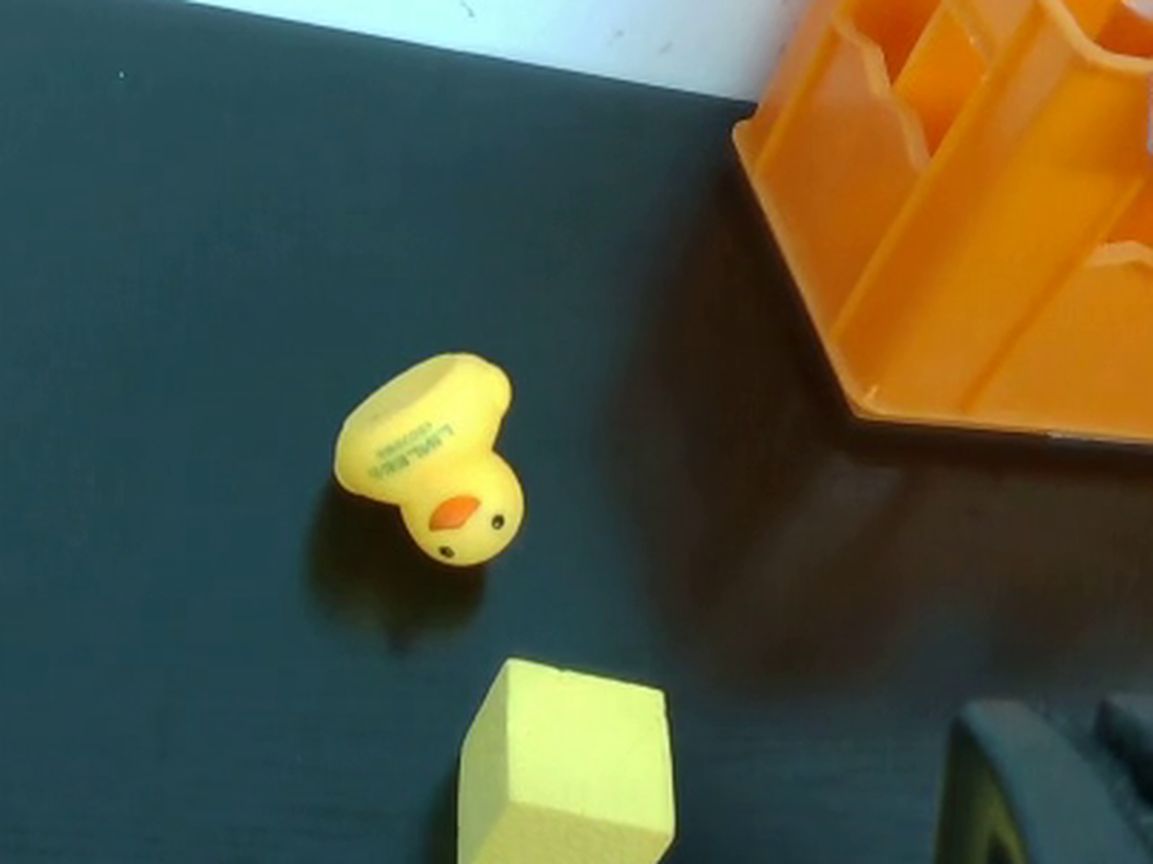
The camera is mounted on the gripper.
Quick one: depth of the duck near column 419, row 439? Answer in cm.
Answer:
Around 42.1 cm.
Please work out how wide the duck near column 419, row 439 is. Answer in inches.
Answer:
1.9 in or so.
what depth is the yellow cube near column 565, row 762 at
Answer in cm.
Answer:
It's roughly 36.2 cm from the lens.
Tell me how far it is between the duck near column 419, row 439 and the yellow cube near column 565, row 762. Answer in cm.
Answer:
Around 9.4 cm, point to point.
